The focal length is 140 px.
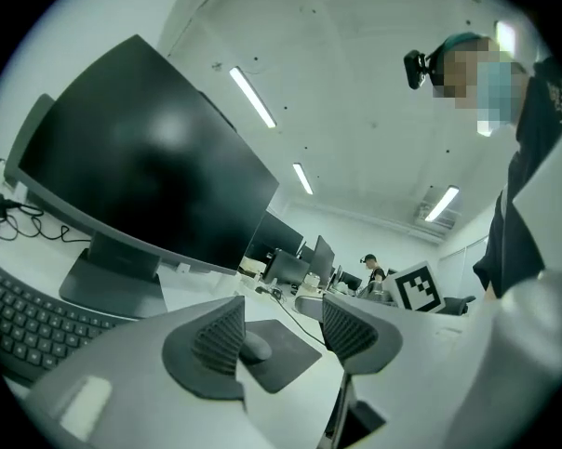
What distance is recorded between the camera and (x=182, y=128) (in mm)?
202

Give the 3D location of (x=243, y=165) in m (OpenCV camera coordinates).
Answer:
(-0.094, -0.149, 0.329)

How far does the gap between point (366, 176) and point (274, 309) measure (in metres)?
3.60

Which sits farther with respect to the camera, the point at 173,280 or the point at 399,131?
the point at 399,131

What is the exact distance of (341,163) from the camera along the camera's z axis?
305.8 cm

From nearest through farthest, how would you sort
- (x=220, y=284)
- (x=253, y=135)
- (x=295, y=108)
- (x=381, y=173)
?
(x=220, y=284), (x=295, y=108), (x=381, y=173), (x=253, y=135)

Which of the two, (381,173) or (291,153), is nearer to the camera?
(381,173)

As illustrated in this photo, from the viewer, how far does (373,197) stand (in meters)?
3.51

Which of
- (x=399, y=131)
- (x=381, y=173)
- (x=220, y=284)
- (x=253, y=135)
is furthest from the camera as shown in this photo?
(x=253, y=135)

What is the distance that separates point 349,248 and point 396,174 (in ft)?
7.69

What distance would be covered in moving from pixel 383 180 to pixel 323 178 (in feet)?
5.28

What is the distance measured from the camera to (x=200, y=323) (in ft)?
0.20

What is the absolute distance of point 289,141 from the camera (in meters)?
3.13

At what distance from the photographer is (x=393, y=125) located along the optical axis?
1.72m

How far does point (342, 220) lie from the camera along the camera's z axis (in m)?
4.29

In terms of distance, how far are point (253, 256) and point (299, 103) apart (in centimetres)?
281.1

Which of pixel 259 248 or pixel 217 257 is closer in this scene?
pixel 217 257

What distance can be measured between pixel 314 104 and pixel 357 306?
303.3 centimetres

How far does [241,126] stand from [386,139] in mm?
3339

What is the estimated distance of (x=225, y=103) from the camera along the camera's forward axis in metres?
2.59

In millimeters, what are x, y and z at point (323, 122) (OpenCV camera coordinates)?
(819, -1998, 2329)

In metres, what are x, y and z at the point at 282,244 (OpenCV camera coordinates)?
(0.011, 0.165, 1.172)

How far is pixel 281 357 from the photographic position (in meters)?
0.26
